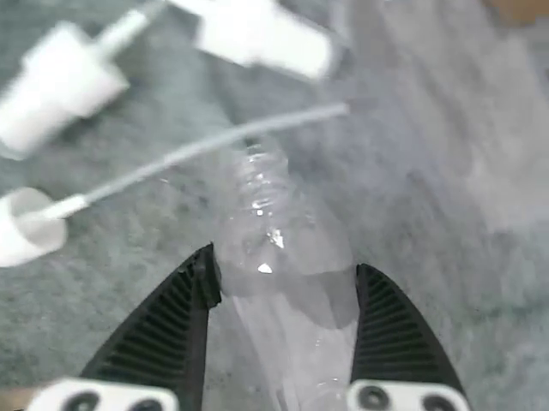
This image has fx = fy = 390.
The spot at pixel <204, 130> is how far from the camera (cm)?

13.8

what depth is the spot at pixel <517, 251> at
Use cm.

16.1

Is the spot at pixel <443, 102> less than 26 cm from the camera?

yep

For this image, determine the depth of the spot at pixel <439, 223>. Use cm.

15.6

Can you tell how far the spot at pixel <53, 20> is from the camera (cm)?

12.5

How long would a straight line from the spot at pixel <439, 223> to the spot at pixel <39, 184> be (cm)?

15.1

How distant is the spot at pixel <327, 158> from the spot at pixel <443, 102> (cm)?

4.8

